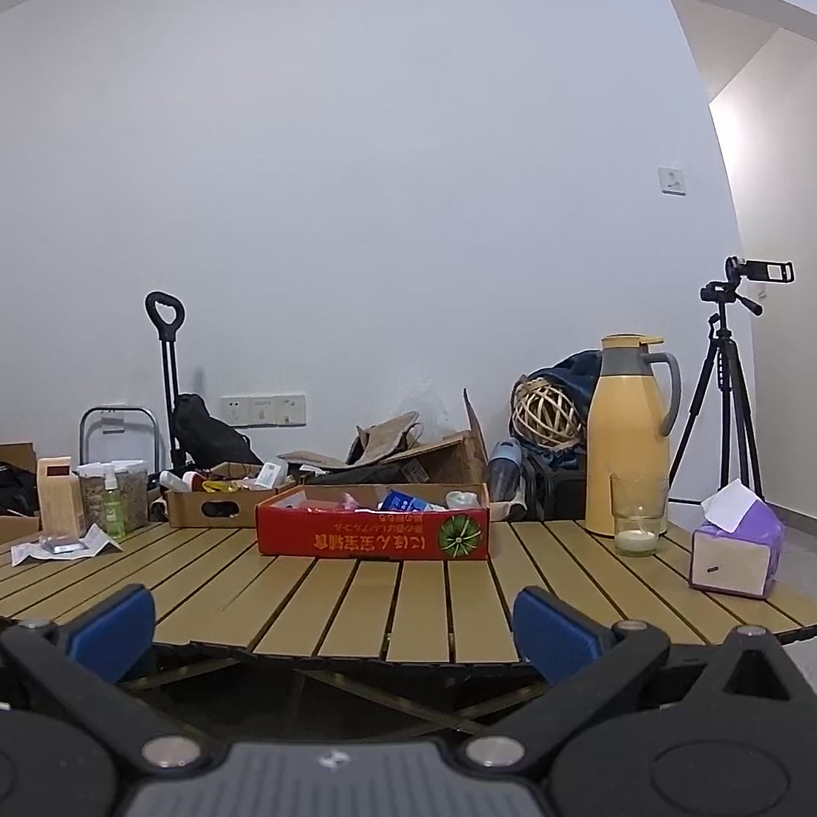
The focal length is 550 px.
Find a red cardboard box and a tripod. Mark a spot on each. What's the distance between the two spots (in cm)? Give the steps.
Red cardboard box: pixel (374, 528), depth ~ 72.8 cm
Tripod: pixel (724, 385), depth ~ 108.5 cm
Offset across the image ~ 92.7 cm
Depth offset = 108.5 - 72.8 = 35.7 cm
Straight-line distance = sqrt(offset across the image**2 + depth offset**2) = sqrt(92.7**2 + 35.7**2) = 99.3 cm
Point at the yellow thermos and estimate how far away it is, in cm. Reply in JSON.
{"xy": [629, 434], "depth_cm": 73.0}
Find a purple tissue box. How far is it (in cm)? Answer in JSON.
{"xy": [737, 560], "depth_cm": 46.5}
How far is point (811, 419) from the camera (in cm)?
184.5
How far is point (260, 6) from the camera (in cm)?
141.7
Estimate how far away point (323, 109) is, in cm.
144.1
